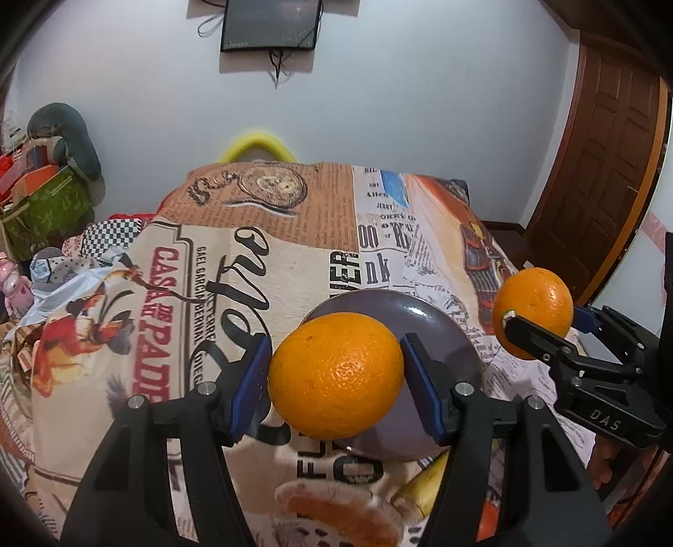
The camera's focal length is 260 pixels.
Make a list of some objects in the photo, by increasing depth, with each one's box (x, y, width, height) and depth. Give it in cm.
gray plate: [304, 289, 177, 172]; 18.1 cm
yellow curved tube: [219, 132, 78, 31]; 106.3 cm

